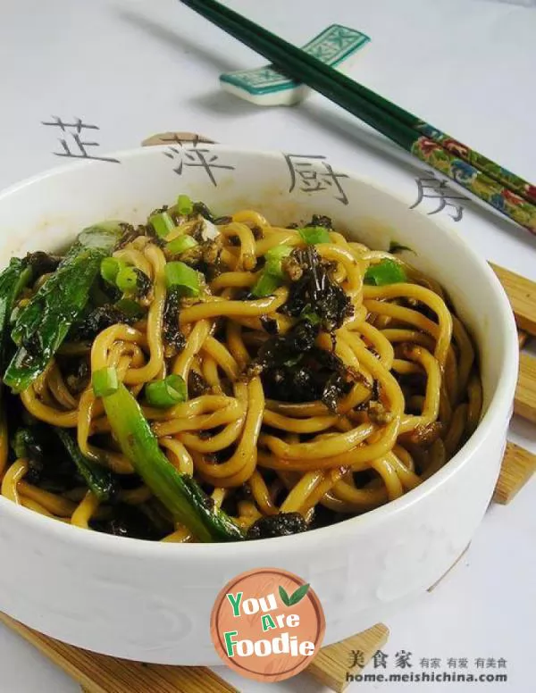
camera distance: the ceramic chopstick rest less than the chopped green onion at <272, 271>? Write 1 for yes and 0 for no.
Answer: 0
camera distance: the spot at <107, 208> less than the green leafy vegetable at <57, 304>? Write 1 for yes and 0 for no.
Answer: 0
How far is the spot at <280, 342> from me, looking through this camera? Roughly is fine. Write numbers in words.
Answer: Three hundred thirteen millimetres.
